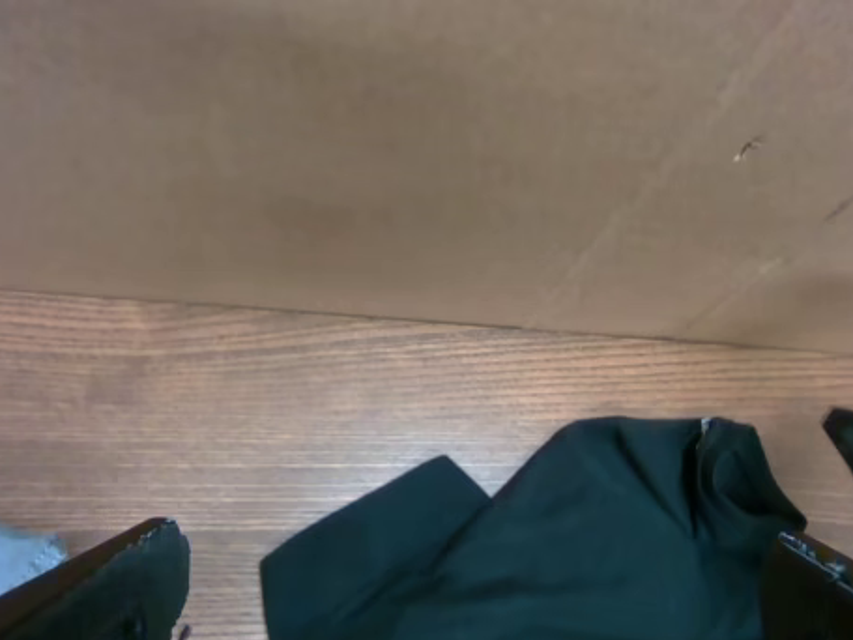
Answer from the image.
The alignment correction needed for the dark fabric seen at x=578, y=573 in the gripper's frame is 71 millimeters right and 272 millimeters down.
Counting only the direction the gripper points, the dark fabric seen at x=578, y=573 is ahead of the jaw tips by 248 millimeters.
